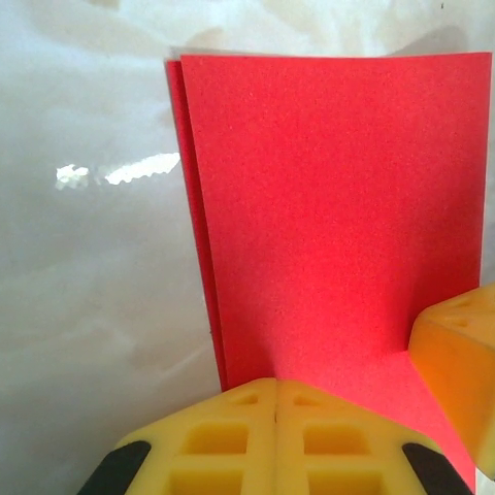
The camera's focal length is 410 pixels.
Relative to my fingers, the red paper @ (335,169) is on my right.
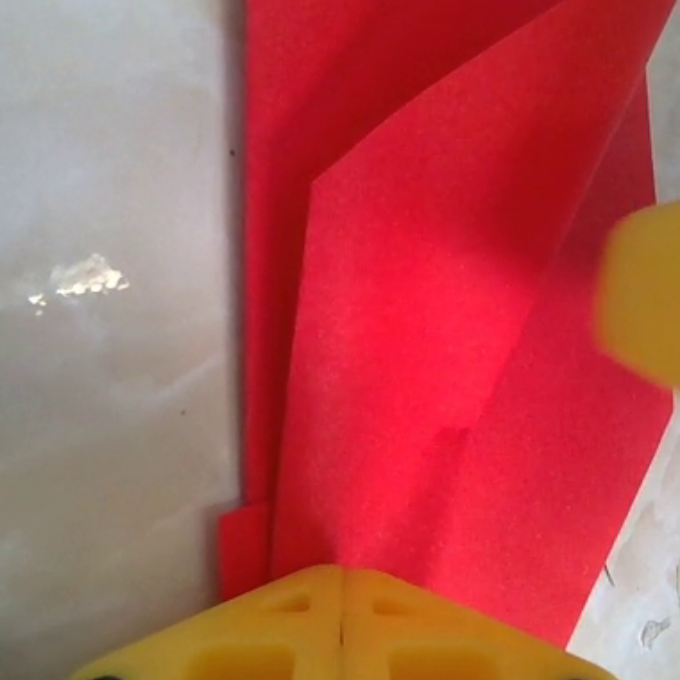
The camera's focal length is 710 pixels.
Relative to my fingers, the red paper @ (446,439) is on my right.
